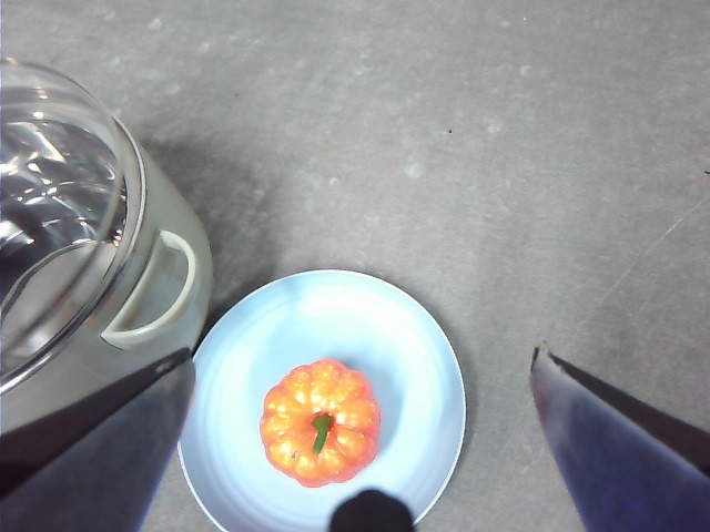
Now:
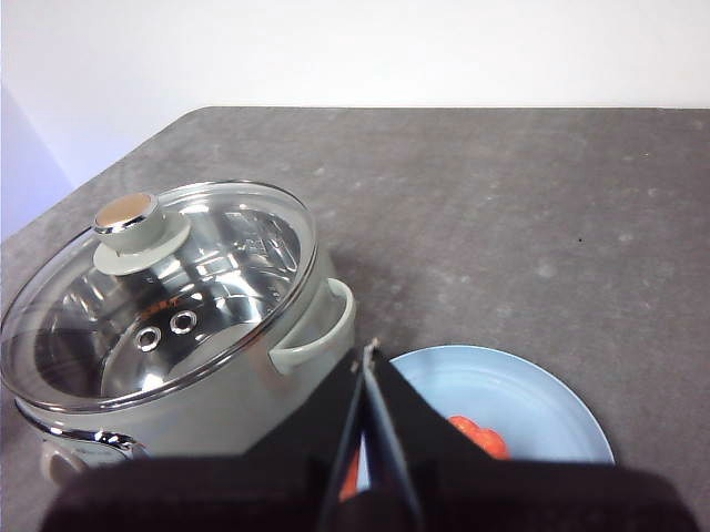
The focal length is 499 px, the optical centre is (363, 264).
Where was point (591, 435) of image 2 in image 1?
[444, 355]
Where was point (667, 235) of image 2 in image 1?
[533, 126]
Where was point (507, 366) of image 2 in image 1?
[372, 288]
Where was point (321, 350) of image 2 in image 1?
[166, 326]
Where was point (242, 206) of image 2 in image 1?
[45, 117]
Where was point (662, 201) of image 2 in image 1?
[533, 82]
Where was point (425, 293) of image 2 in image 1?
[291, 199]
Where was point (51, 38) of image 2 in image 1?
out of view
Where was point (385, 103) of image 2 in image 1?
out of view
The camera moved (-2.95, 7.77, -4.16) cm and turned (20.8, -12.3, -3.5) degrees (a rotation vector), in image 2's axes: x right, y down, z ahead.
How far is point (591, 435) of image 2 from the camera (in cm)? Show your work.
Match in image 1: (444, 355)
Lens distortion: small
Without the rotation = (444, 355) rotated by (-20.8, 12.3, 3.5) degrees = (570, 590)
Parallax in y = 590 − 435 = 155 px
Pixels from centre = 590 − 264 = 326 px
Depth = (focal length × move down − pixels from centre × move ahead) / parallax = (499 × 7.77 − 326 × (-4.16)) / 155 = (3877.23 − (-1356.16)) / 155 = 5233.39 / 155 = 33.8 cm
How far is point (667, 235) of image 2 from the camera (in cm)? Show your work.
Match in image 1: (533, 126)
Lens distortion: small
Without the rotation = (533, 126) rotated by (-20.8, 12.3, 3.5) degrees = (661, 322)
Parallax in y = 322 − 235 = 87 px
Pixels from centre = 322 − 264 = 58 px
Depth = (focal length × move down − pixels from centre × move ahead) / parallax = (499 × 7.77 − 58 × (-4.16)) / 87 = (3877.23 − (-241.28)) / 87 = 4118.51 / 87 = 47.3 cm
